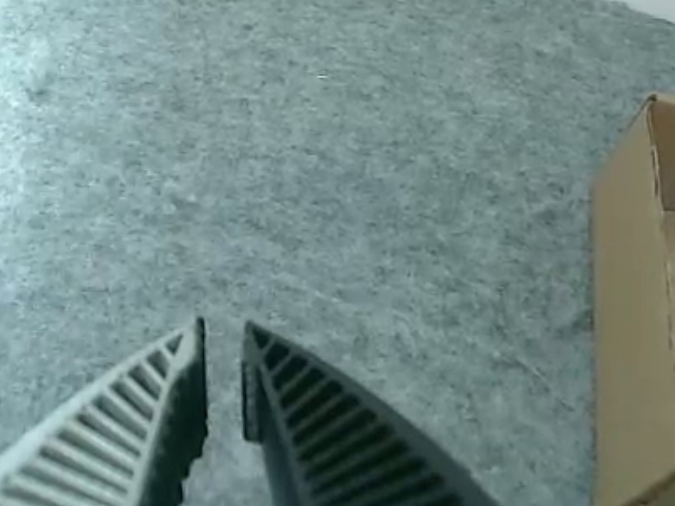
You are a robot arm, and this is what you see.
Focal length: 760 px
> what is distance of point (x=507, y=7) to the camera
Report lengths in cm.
47.5 cm
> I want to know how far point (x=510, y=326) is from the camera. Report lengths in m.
0.317 m
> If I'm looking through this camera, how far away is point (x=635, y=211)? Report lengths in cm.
31.2 cm
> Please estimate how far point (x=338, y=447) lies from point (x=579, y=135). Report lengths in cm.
33.8 cm
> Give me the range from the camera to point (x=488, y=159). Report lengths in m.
0.381 m
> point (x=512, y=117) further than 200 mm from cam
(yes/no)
Yes
